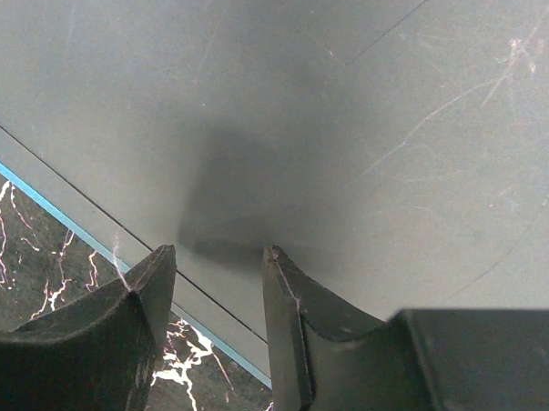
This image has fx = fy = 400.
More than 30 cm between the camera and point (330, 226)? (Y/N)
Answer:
N.
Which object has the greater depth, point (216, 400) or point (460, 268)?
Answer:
In this photo, of point (216, 400) and point (460, 268), the more distant one is point (216, 400).
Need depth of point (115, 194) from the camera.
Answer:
The depth at point (115, 194) is 15.4 cm.
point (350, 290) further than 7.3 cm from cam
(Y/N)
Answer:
Y.
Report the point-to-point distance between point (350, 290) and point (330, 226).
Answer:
A straight line from point (350, 290) to point (330, 226) would be 2.8 cm long.
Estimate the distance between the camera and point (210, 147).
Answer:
In this image, the depth of point (210, 147) is roughly 13.9 cm.
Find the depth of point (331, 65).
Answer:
Point (331, 65) appears at a camera distance of 12.2 cm.
